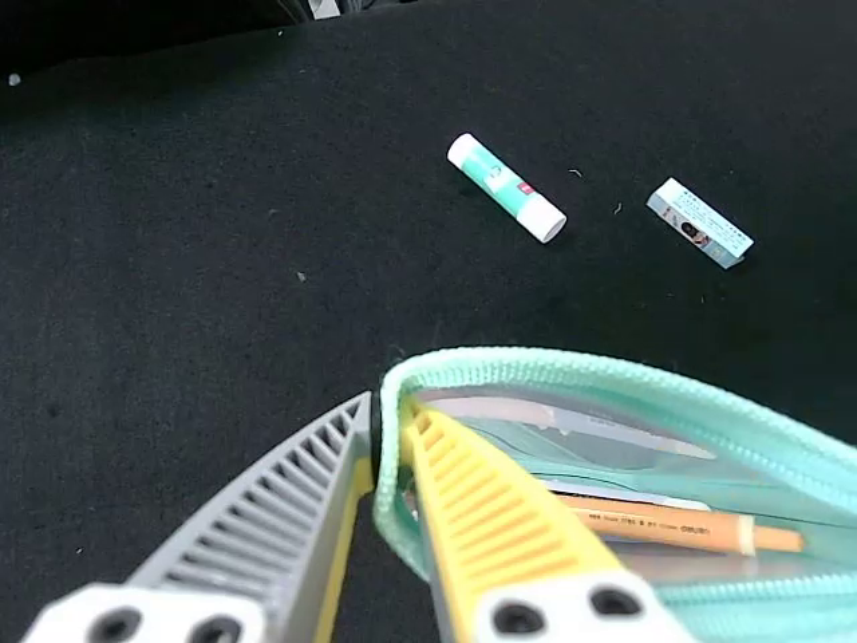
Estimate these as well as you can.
Based on the photo, the length of the small blue box is estimated at 5.1 cm.
The z-distance from the camera to the glue stick is 29.7 cm.
From where the picture was taken, the small blue box is about 29.3 cm away.
Between the pouch @ (603, 382) and the glue stick @ (505, 188), the distance is 17.7 cm.
